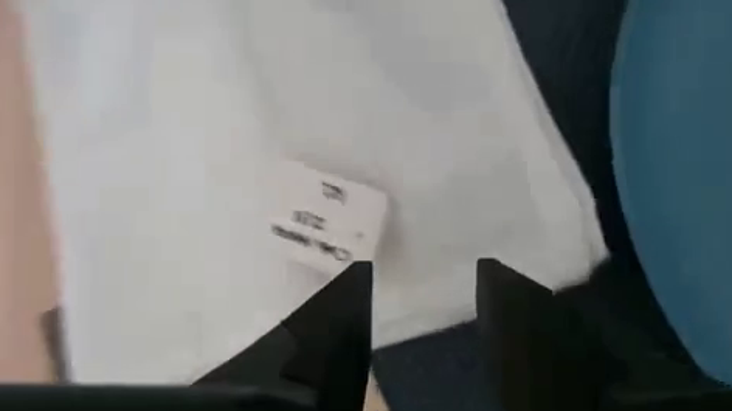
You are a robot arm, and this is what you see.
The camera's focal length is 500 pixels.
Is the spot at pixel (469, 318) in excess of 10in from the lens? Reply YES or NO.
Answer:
NO.
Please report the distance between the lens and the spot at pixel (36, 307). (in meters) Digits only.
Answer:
0.266
